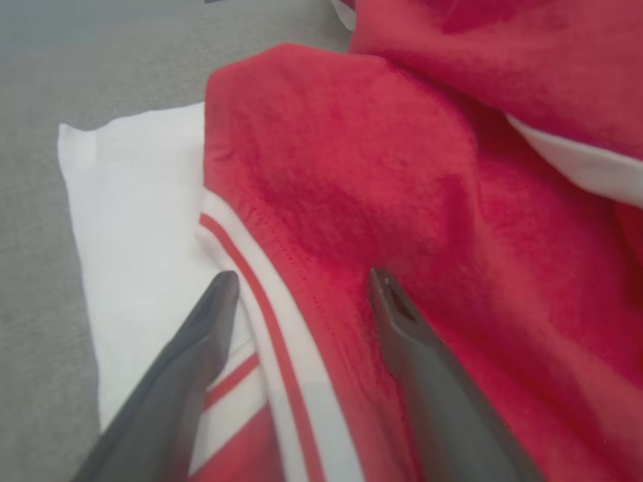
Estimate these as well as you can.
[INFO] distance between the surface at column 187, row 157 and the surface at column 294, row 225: 5.7 centimeters.
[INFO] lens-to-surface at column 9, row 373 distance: 8.7 centimeters.
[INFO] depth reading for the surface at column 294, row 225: 10.3 centimeters.
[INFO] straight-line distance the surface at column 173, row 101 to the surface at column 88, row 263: 8.7 centimeters.
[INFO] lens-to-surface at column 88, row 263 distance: 10.6 centimeters.
